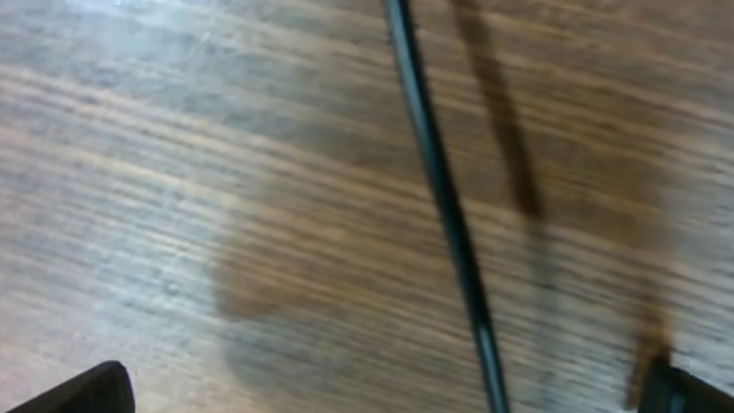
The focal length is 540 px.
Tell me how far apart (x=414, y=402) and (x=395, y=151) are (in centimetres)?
5.3

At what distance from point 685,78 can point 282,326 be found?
0.277ft

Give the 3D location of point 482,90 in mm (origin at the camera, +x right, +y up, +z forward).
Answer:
(18, 19, 84)

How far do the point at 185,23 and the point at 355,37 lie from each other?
2.9cm

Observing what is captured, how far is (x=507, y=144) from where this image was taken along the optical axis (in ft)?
0.283

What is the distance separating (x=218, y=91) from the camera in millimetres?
94

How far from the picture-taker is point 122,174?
0.104 m

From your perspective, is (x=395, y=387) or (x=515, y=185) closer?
(x=515, y=185)

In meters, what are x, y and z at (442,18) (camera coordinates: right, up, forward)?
(0.012, 0.029, 0.082)

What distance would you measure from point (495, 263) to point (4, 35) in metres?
0.098

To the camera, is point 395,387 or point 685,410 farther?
point 395,387

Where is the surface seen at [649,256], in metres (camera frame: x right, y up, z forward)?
(0.048, -0.009, 0.088)

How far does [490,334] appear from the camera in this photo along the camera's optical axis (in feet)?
0.326

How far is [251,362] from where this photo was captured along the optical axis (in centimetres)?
11.5

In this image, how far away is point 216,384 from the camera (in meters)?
0.119

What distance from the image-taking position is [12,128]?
0.348ft

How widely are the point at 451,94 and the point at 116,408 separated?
7.6 centimetres

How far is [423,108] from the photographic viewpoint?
8.6 cm

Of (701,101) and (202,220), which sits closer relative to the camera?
(701,101)

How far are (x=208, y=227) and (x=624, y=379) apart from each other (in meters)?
0.084

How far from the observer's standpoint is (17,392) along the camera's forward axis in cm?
13.4
